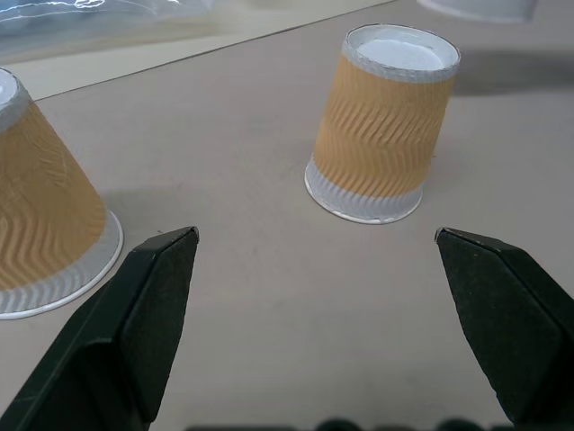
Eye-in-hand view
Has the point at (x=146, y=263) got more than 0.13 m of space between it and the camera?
no
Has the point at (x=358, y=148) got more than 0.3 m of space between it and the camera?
no
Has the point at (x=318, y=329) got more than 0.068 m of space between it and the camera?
yes
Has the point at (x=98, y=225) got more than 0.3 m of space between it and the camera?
no
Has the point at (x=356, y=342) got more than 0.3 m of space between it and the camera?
no
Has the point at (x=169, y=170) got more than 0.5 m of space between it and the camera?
no
